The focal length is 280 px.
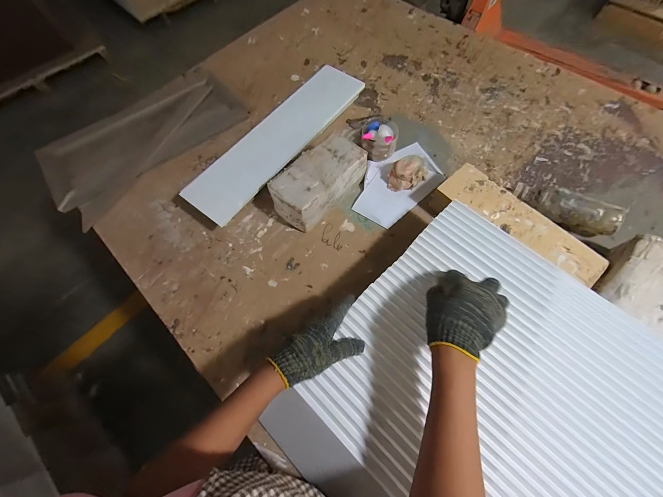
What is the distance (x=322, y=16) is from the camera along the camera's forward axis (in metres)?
0.987

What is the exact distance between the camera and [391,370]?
0.446 m

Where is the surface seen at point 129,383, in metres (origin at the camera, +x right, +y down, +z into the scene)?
(-0.986, 0.657, 1.375)

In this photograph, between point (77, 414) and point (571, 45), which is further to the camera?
point (571, 45)

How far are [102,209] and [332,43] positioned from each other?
847mm

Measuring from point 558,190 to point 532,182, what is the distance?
9.1 cm

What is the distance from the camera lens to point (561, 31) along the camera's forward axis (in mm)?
1952

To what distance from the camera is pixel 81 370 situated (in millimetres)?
1323

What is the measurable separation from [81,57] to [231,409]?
2719mm

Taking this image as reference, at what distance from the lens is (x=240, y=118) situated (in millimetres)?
809

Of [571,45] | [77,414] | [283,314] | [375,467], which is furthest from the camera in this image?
[571,45]

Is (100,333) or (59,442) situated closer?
(59,442)

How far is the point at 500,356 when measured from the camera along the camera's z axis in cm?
45.8

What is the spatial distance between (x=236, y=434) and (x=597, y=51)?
2.843 m

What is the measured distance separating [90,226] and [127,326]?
0.925m

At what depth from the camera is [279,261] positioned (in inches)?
25.19

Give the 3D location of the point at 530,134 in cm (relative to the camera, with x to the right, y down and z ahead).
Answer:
(52.7, -30.2, 74.7)

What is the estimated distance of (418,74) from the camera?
2.812 ft

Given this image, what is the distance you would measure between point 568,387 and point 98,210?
1029 mm

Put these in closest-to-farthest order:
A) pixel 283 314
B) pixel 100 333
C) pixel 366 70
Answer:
pixel 283 314
pixel 366 70
pixel 100 333

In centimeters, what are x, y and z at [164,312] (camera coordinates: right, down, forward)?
(-34.9, 13.4, 59.0)

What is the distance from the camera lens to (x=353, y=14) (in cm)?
97.9

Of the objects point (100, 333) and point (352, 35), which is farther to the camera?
point (100, 333)
